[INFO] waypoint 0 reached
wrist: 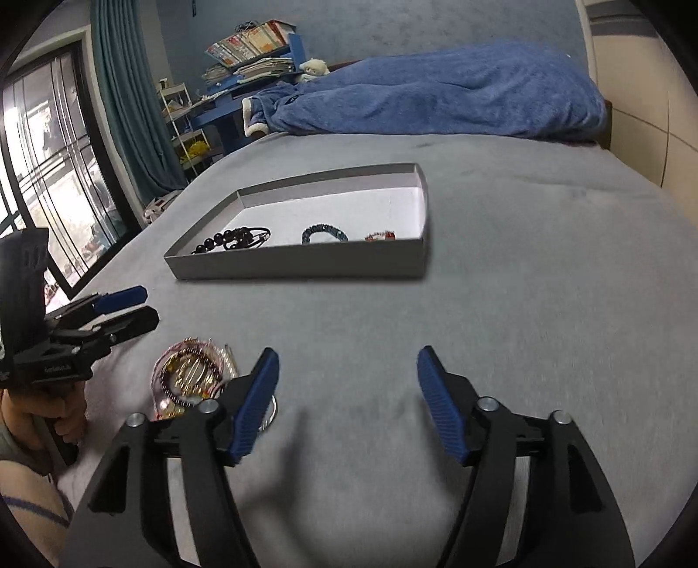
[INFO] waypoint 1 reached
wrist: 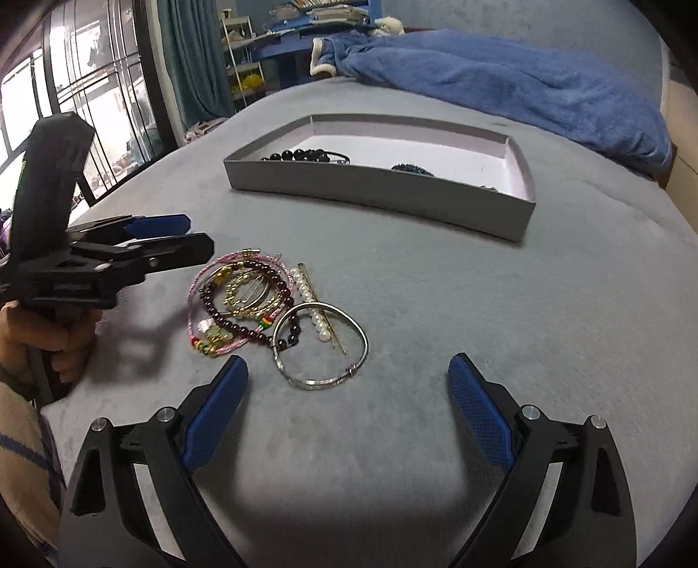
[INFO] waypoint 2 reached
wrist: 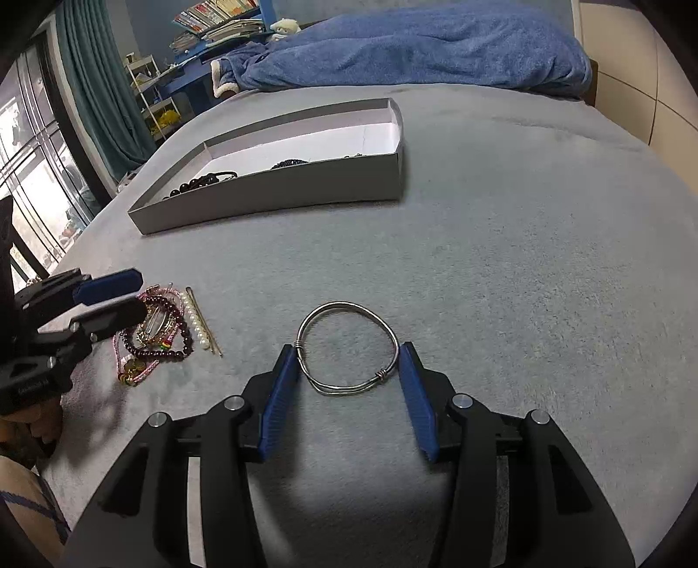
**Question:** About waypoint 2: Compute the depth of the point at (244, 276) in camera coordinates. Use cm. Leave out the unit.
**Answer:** 16.5

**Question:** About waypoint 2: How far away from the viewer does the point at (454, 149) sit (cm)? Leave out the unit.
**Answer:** 23.7

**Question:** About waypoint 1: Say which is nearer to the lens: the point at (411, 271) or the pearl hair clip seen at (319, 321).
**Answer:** pearl hair clip seen at (319, 321)

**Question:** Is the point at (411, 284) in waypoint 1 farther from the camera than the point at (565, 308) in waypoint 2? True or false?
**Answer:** true

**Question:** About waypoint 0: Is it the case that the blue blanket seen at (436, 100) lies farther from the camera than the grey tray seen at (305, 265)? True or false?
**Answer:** true

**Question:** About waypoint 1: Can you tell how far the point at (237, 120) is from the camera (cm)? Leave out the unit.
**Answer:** 53.0

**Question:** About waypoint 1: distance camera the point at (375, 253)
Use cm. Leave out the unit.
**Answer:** 17.6

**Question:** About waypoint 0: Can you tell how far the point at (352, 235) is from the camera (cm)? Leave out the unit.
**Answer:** 27.8

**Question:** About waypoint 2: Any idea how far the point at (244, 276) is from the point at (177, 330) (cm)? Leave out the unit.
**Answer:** 5.8

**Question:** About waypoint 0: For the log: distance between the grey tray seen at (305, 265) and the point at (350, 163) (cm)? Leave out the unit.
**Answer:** 36.2

